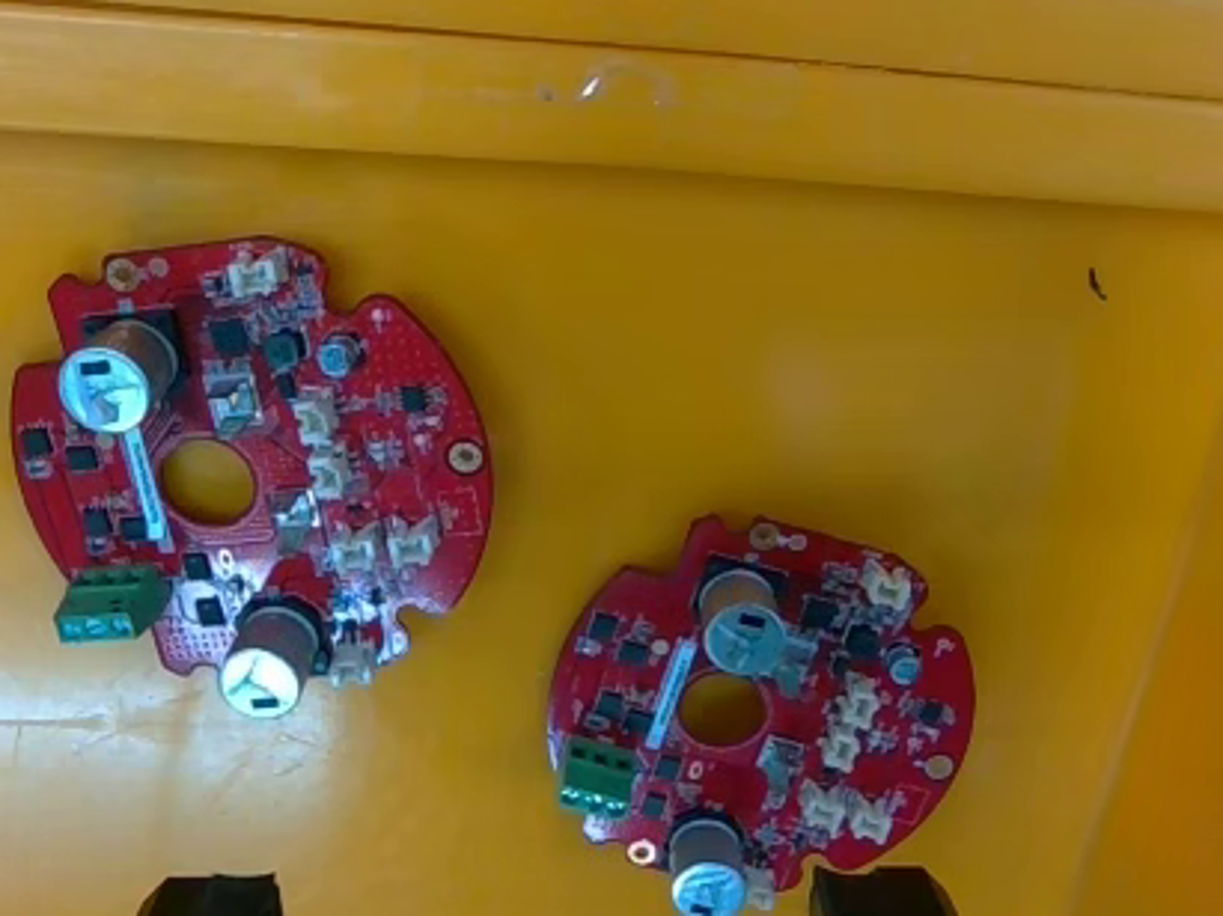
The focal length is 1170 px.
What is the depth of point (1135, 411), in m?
0.248
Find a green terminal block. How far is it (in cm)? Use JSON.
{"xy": [108, 602], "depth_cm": 22.0}
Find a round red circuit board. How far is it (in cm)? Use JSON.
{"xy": [858, 727], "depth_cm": 24.9}
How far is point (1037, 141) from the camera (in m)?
0.155
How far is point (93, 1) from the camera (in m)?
0.138
